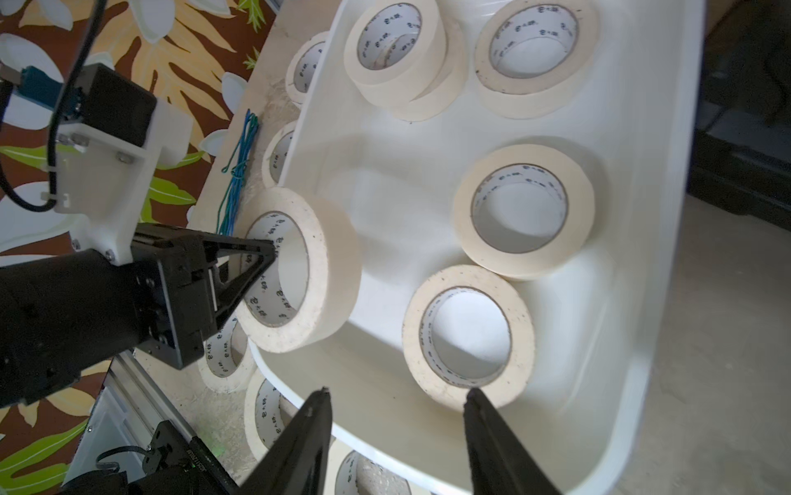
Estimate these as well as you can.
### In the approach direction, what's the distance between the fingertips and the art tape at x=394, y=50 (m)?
The art tape at x=394, y=50 is 0.36 metres ahead.

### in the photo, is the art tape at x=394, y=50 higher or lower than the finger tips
In the photo, the art tape at x=394, y=50 appears higher than the finger tips.

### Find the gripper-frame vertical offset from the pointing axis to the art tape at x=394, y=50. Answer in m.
Shift 0.14 metres up.

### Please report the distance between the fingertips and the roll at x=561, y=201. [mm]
Around 237 millimetres to the roll at x=561, y=201.

